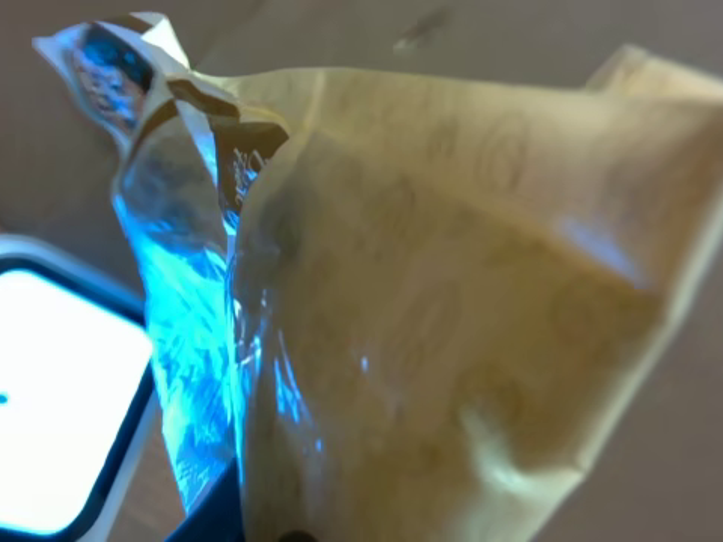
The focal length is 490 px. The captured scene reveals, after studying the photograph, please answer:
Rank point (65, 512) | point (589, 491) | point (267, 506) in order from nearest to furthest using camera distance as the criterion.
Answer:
point (267, 506)
point (65, 512)
point (589, 491)

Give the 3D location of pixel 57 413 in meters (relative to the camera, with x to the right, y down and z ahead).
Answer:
(-0.101, 0.047, 0.157)

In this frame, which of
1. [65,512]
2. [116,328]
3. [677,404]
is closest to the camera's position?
[65,512]

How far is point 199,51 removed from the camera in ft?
0.630

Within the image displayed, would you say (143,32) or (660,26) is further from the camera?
(143,32)

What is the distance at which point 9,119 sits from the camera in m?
0.227

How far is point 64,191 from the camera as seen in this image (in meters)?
0.243

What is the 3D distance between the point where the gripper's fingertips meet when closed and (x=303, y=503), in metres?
0.027

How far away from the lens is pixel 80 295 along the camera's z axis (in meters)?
0.167

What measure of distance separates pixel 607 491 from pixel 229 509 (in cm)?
28.4

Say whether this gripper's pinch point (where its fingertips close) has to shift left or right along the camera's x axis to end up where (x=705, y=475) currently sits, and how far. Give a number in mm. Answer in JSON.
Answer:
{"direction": "right", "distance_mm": 184}

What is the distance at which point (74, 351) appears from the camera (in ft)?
0.536

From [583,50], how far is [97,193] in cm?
22.3

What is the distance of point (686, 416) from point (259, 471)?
248mm

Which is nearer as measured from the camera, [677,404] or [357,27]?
[357,27]

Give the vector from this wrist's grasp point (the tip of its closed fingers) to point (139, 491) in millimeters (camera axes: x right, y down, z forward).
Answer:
(-108, 77, 145)

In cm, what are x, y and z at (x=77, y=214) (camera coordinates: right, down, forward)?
(-14.9, -3.0, 24.9)

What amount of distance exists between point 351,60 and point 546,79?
7.0cm

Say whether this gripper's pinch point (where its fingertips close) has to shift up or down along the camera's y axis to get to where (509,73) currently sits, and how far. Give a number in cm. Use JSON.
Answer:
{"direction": "up", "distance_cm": 10.5}

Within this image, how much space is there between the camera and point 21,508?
145 mm

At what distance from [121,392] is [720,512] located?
31.3 centimetres

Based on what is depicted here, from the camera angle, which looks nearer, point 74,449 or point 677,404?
point 74,449

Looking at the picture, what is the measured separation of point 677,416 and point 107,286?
26.4cm

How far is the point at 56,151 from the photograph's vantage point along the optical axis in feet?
0.758

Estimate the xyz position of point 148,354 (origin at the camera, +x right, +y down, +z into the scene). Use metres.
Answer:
(-0.081, 0.032, 0.182)

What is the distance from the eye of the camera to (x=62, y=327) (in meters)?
0.162

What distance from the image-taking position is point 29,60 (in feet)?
0.684
